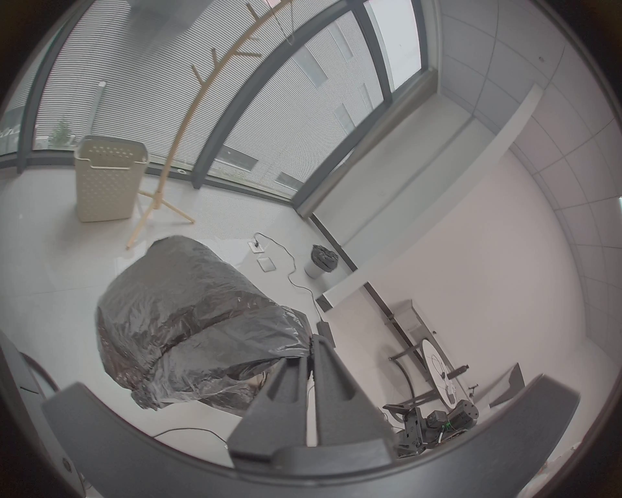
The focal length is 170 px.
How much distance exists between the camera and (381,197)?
2.110 metres

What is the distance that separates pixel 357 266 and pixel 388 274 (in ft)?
1.494

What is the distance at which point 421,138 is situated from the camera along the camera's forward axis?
1751mm

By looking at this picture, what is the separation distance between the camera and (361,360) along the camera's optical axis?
3.919ft

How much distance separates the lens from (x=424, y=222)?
0.971m

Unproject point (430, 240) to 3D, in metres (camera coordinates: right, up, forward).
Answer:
(1.438, 0.115, 1.749)

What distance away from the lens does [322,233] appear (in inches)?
101.13

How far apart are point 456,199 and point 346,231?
5.262ft

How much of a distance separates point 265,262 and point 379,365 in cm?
137.2

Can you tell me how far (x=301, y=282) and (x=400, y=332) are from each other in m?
1.710

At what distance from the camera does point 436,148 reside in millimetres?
1662

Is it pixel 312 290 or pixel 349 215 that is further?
pixel 349 215

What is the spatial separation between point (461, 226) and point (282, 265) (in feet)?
6.683

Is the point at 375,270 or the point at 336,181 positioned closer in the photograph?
the point at 375,270

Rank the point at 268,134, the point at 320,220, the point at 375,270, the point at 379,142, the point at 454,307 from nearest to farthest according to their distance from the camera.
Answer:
1. the point at 375,270
2. the point at 268,134
3. the point at 454,307
4. the point at 379,142
5. the point at 320,220

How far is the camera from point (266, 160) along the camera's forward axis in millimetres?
1588

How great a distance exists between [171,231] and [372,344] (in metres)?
1.858

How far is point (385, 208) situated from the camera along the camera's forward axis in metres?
2.090

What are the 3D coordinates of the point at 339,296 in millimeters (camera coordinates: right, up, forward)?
(228, -363, 1270)

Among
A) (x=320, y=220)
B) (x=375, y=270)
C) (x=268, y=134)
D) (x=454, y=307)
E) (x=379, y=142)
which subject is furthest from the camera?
(x=320, y=220)

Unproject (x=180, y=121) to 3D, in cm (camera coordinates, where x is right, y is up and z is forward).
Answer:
(-89.9, 88.5, 79.3)

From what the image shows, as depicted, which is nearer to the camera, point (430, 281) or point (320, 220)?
point (430, 281)

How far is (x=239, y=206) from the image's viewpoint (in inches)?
58.56
